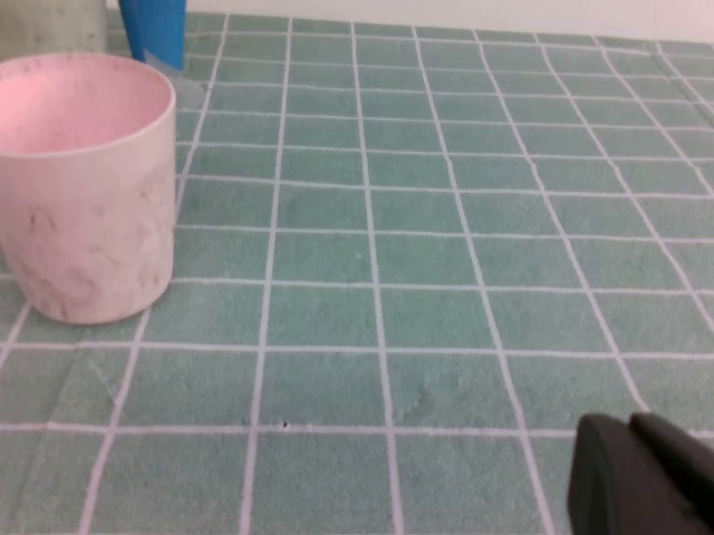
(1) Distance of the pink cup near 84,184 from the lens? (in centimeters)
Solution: 22.1 cm.
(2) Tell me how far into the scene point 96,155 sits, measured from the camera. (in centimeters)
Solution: 21.6 cm.
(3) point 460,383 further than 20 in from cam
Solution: No.
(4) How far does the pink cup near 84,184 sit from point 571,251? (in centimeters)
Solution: 23.0 cm.
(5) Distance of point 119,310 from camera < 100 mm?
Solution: No.
